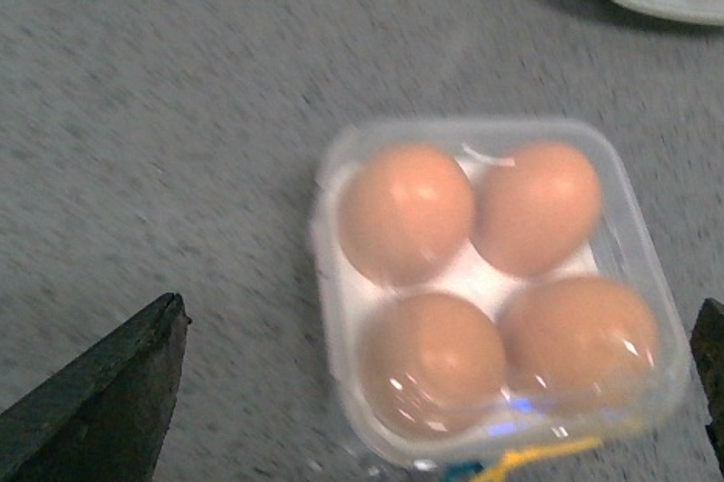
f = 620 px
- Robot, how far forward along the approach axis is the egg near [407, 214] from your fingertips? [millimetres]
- Looks like 70 millimetres.
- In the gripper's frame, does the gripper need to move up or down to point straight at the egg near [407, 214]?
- Move the gripper down.
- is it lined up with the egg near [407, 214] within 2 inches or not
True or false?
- true
